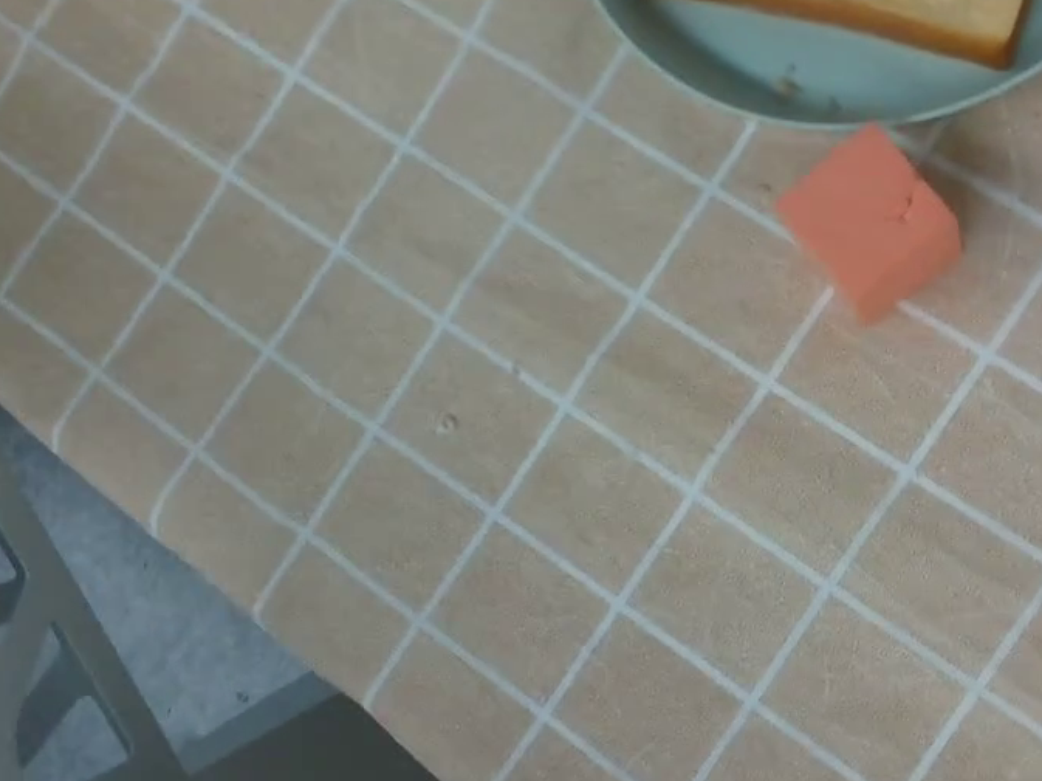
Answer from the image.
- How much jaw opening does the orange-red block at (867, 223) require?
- 36 millimetres
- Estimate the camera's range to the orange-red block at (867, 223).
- 384 millimetres
